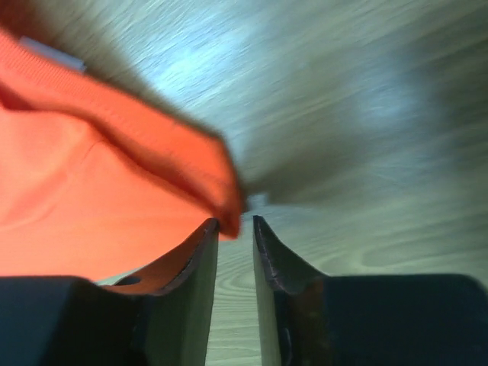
Prompt: How far does the camera sit from the orange cloth at x=109, y=182 in m?
Response: Roughly 0.157 m

Prompt: Are the gripper and the orange cloth at x=109, y=182 aligned to within 0.04 m?
Response: Nope

